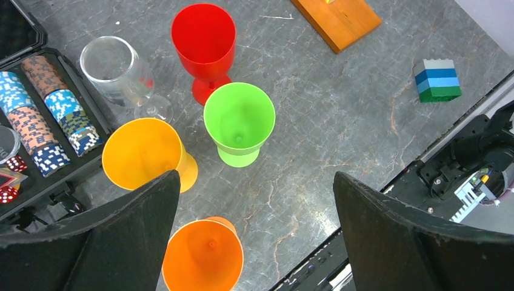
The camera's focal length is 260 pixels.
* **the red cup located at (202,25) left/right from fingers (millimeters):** 77 left
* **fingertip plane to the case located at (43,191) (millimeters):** 106
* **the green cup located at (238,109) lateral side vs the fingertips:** left
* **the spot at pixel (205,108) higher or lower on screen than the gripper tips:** higher
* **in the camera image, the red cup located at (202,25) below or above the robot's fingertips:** above
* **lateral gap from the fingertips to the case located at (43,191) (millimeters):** 305 left
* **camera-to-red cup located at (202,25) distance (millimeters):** 360
